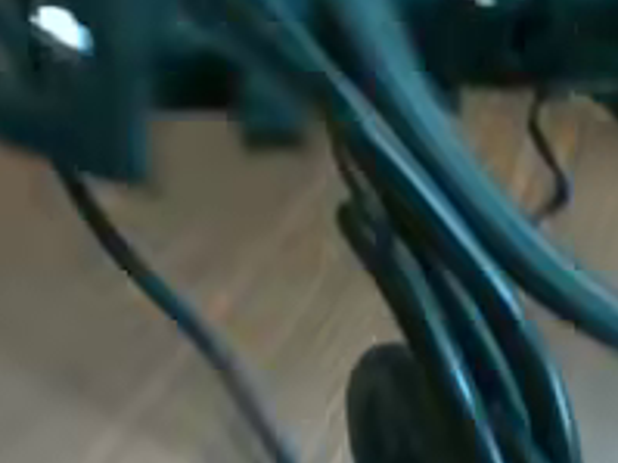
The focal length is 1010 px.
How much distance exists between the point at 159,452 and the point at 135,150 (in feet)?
1.02

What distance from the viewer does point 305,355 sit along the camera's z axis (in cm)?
52.9

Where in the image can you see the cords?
(482,389)

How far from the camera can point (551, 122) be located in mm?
778

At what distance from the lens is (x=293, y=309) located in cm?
55.2

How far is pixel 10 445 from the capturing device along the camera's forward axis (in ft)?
1.48

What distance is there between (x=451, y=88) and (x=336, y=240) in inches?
14.21

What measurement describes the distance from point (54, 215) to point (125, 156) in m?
0.39

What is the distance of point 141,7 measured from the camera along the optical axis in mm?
171

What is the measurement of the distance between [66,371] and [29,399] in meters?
0.02

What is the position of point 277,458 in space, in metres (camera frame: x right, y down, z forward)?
(-0.012, 0.104, 0.478)

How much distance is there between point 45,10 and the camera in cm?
17.7

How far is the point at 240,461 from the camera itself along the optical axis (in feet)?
1.55

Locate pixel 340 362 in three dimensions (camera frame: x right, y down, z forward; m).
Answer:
(0.018, 0.067, 0.532)

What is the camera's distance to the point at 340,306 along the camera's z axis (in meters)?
0.56
